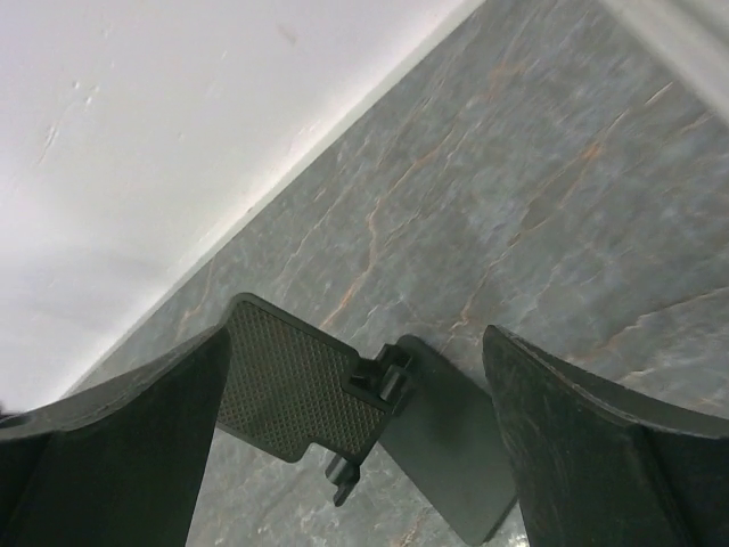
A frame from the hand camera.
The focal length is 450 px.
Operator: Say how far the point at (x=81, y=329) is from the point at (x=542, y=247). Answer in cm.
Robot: ~64.2 cm
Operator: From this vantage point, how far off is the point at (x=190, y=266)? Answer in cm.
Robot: ~55.6 cm
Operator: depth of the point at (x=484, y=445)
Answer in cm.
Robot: ~24.6 cm
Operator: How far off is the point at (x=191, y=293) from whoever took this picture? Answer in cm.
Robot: ~52.5 cm
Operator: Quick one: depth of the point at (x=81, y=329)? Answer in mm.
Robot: ~637 mm
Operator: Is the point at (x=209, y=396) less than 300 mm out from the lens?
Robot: yes
